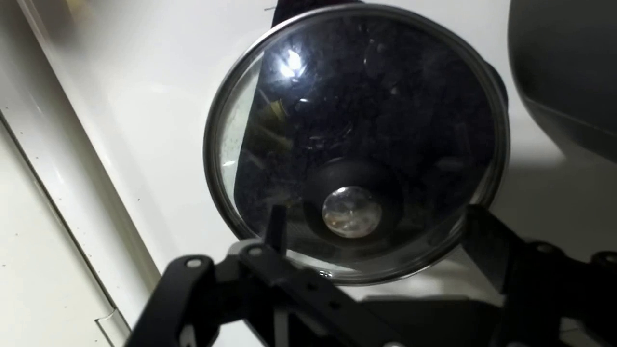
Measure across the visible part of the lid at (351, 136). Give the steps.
Actual size ~ 19.1 cm
Edges: (225, 79), (491, 200)
Apparent size = sqrt((491 - 225)**2 + (200 - 79)**2) = 292 px
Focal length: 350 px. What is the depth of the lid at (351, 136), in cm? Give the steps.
Depth = focal length * actual size / apparent size = 350 * 19.1 / 292 = 22.9 cm
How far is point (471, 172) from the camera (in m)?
0.233
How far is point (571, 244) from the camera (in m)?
0.268
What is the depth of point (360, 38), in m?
0.200
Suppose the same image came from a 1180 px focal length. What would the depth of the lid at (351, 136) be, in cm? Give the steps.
Depth = focal length * actual size / apparent size = 1180 * 19.1 / 292 = 77.2 cm
